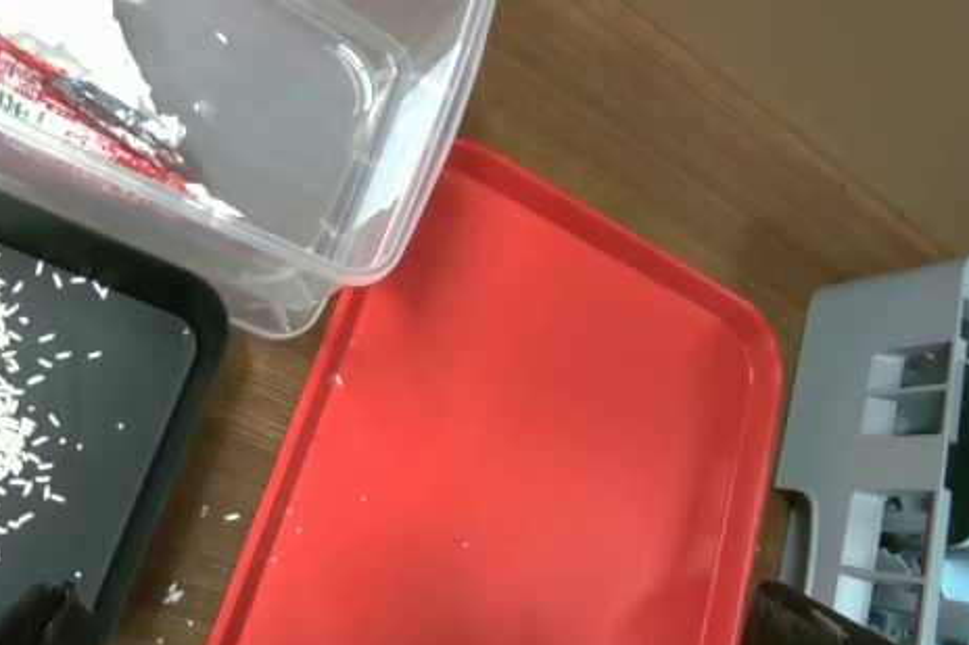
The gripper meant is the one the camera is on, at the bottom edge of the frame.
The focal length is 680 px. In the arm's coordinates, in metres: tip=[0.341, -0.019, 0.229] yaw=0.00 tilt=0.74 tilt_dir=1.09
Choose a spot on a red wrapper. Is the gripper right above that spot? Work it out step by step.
Red wrapper: pixel (9, 76)
Where the gripper would land: (217, 538)
Gap right in the image ≈ -0.098 m
Gap up in the image ≈ 0.184 m
Image right, in the arm's axes = (cos(yaw), sin(yaw)) = (cos(0.00), sin(0.00)) = (1.000, 0.000)
Image up, in the arm's axes = (-sin(yaw), cos(yaw)) = (0.000, 1.000)
Move = gap right * image right + gap up * image up = -0.098 * (1.000, 0.000) + 0.184 * (0.000, 1.000) = (-0.098, 0.184) m
Goal = tip + move = (0.341, -0.019) + (-0.098, 0.184) = (0.243, 0.165) m
Distance to move = sqrt((-0.098)^2 + 0.184^2) = 0.208 m
Lined up (within 0.02 m)? 0.208 >= 0.02, so no
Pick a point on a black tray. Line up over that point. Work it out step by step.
Black tray: pixel (161, 332)
Where the gripper would land: (217, 538)
Gap right in the image ≈ -0.031 m
Gap up in the image ≈ 0.094 m
Image right, in the arm's axes = (cos(yaw), sin(yaw)) = (cos(0.00), sin(0.00)) = (1.000, 0.000)
Image up, in the arm's axes = (-sin(yaw), cos(yaw)) = (0.000, 1.000)
Move = gap right * image right + gap up * image up = -0.031 * (1.000, 0.000) + 0.094 * (0.000, 1.000) = (-0.031, 0.094) m
Goal = tip + move = (0.341, -0.019) + (-0.031, 0.094) = (0.310, 0.075) m
Distance to move = sqrt((-0.031)^2 + 0.094^2) = 0.099 m
Lined up to begin with (within 0.02 m)? 0.099 >= 0.02, so no
